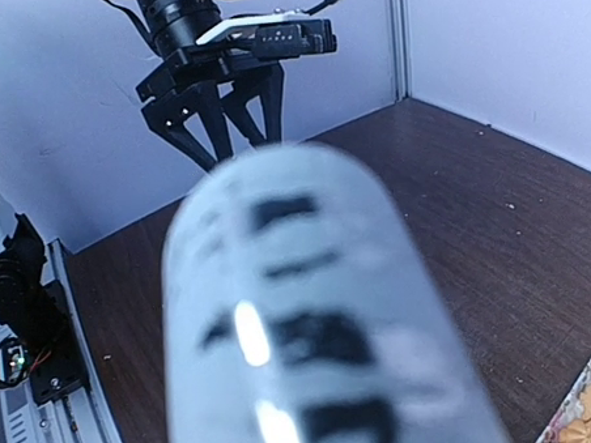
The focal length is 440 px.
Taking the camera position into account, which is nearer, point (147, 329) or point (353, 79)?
point (147, 329)

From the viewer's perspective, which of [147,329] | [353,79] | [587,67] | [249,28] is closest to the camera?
[249,28]

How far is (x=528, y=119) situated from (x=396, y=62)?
0.308 m

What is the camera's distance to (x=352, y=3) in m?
0.749

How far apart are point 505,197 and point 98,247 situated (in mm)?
577

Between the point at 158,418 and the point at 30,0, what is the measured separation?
54.5 centimetres

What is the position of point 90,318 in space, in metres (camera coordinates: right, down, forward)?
(-0.252, 0.114, 0.495)

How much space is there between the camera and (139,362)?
0.430m

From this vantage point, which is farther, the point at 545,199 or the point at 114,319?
the point at 545,199

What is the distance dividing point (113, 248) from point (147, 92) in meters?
0.356

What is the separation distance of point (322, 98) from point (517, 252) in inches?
18.69

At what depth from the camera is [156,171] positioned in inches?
27.39

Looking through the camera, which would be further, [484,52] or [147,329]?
[484,52]

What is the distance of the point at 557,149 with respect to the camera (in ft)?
2.071

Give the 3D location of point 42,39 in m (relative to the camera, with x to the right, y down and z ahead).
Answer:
(-0.351, -0.255, 0.514)

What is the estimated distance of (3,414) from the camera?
0.387 meters

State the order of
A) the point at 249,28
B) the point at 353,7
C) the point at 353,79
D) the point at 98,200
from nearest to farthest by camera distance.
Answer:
the point at 249,28
the point at 98,200
the point at 353,7
the point at 353,79

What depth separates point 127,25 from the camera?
574 mm

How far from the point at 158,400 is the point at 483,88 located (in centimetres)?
70.6

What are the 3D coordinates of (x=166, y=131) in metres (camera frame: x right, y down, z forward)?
(-0.097, -0.068, 0.320)

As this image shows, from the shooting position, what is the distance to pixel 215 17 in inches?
12.57

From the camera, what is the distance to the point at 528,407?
1.039 feet

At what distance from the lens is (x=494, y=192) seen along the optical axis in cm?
56.3
